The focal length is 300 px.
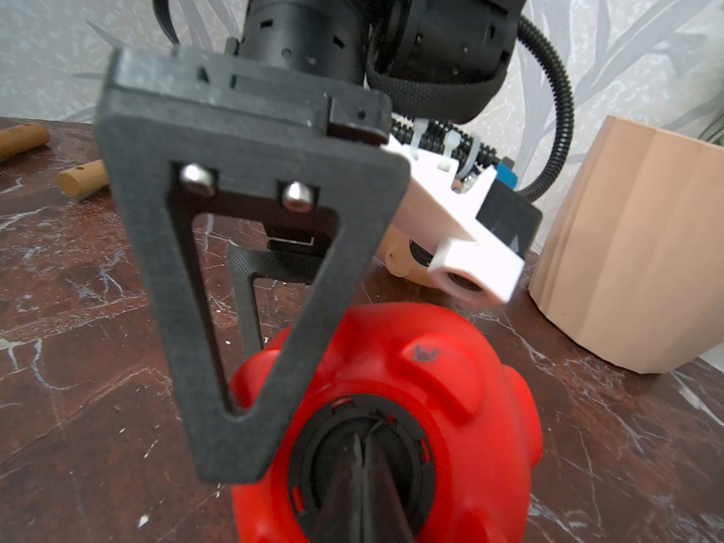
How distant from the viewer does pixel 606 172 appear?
271 millimetres

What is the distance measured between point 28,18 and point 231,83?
0.582m

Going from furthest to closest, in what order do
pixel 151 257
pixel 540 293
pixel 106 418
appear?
pixel 540 293
pixel 106 418
pixel 151 257

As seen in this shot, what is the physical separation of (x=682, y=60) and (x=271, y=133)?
542 millimetres

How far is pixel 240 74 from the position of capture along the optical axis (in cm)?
7.8

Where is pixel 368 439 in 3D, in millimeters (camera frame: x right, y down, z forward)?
(2, 45, 87)

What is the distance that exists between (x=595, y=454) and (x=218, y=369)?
0.888 feet

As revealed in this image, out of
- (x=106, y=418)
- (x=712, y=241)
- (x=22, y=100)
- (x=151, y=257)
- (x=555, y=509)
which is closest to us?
(x=151, y=257)

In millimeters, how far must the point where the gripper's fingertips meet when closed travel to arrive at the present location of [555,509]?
167

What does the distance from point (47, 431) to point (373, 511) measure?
17.8 centimetres

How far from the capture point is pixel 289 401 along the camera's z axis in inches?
2.86

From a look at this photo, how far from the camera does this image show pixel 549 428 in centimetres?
22.8

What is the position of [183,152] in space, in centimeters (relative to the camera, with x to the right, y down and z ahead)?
(-3.8, -2.3, 6.4)

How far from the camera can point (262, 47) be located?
0.112m

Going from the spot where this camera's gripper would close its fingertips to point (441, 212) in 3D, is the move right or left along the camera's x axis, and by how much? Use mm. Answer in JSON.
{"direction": "right", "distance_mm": 33}

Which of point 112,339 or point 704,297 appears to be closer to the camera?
point 112,339

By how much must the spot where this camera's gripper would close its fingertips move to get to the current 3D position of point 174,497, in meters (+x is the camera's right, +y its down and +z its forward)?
(-0.086, 0.047, 0.045)

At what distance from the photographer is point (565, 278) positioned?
310mm

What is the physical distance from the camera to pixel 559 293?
0.318 metres

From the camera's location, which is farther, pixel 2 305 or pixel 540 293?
pixel 540 293

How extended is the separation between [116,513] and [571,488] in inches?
9.91

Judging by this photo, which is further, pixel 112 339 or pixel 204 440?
pixel 112 339

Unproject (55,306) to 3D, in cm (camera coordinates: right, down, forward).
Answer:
(-20.3, 2.2, 19.9)

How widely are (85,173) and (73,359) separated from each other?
0.197m

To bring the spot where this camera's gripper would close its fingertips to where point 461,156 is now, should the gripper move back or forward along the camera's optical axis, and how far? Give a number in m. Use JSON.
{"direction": "forward", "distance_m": 0.051}

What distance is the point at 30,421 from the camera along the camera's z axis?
147mm

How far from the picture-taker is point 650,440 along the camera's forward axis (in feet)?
0.804
